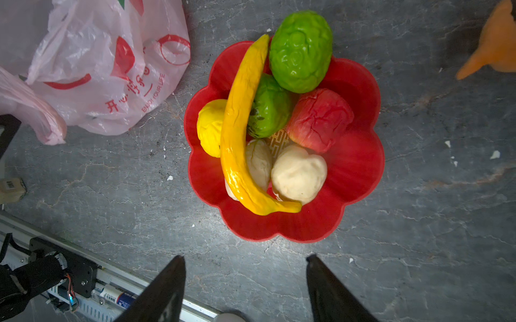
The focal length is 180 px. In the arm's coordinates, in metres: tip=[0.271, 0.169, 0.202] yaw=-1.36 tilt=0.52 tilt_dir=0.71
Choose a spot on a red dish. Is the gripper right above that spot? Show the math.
Red dish: at (355, 158)
Where the gripper would land: (272, 205)
Gap right in the picture ~ 0.099 m
Gap up in the picture ~ 0.051 m
Picture right, in the arm's axes = (cos(yaw), sin(yaw)) = (cos(-1.36), sin(-1.36)) = (0.209, -0.978)
Picture up, in the arm's axes = (-sin(yaw), cos(yaw)) = (0.978, 0.209)
Move = gap right * picture right + gap up * picture up = 0.099 * (0.209, -0.978) + 0.051 * (0.978, 0.209) = (0.071, -0.086) m
Goal = tip + move = (0.271, 0.169) + (0.071, -0.086) = (0.342, 0.083) m
Distance to move = sqrt(0.071**2 + (-0.086)**2) = 0.112 m
Lined up (within 0.02 m)? 0.112 >= 0.02, so no
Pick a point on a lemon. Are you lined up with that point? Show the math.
Lemon: at (210, 119)
Where the gripper would land: (272, 205)
Gap right in the picture ~ -0.073 m
Gap up in the picture ~ 0.097 m
Picture right, in the arm's axes = (cos(yaw), sin(yaw)) = (cos(-1.36), sin(-1.36)) = (0.209, -0.978)
Picture up, in the arm's axes = (-sin(yaw), cos(yaw)) = (0.978, 0.209)
Move = gap right * picture right + gap up * picture up = -0.073 * (0.209, -0.978) + 0.097 * (0.978, 0.209) = (0.080, 0.092) m
Goal = tip + move = (0.271, 0.169) + (0.080, 0.092) = (0.351, 0.261) m
Distance to move = sqrt(0.080**2 + 0.092**2) = 0.122 m
Lined up (within 0.02 m)? 0.122 >= 0.02, so no
